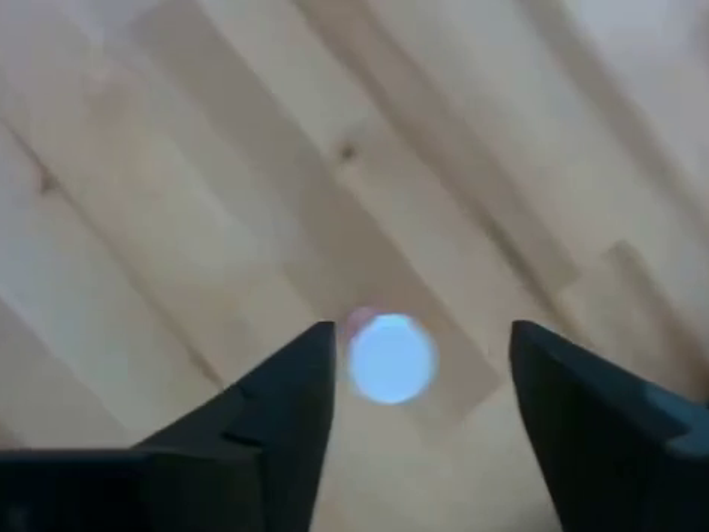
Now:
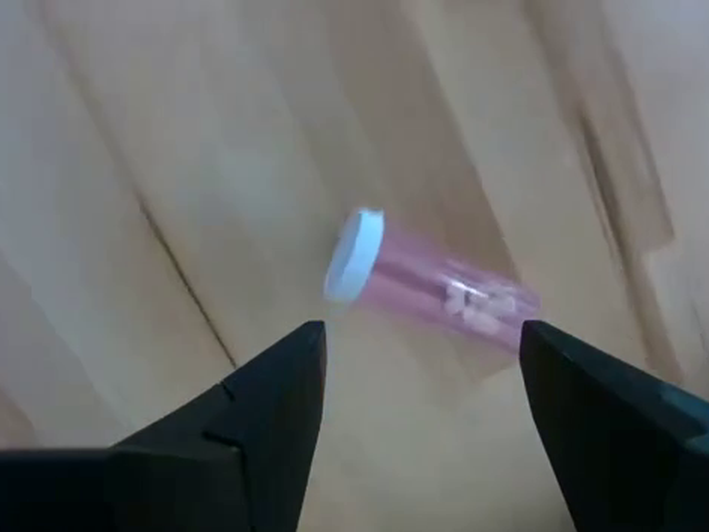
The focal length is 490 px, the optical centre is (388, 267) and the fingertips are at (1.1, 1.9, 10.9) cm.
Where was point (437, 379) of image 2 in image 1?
[423, 422]
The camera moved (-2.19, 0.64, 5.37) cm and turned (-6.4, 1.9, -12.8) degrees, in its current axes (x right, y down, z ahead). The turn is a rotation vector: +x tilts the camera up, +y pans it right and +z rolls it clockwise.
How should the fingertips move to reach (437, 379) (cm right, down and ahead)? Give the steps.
Match in image 1: (423, 422)
Lens distortion: small
Without the rotation = (423, 422) rotated by (6.4, -1.9, 12.8) degrees = (378, 366)
Disparity in x = 378 - 437 = -59 px
Pixels from centre = 378 - 388 = -10 px
Depth = (focal length · move right - pixels from centre · move ahead) / disparity = (490 · (-2.19) - (-10) · 5.37) / (-59) = (-1073.1 - (-53.7)) / (-59) = -1019.4 / (-59) = 17.3 cm
Right of the camera = (x - centre x) · depth / focal length = (437 - 388) · 17.3 / 490 = 1.7 cm
Down from the camera = (y - centre y) · depth / focal length = (379 - 267) · 17.3 / 490 = 4.0 cm
From the fingertips = (right, down, depth) - fingertips = (1.7, 4.0, 17.3) - (1.1, 1.9, 10.9) = (0.6, 2.1, 6.4) cm
If I closed now, would that point be between the fingertips? no
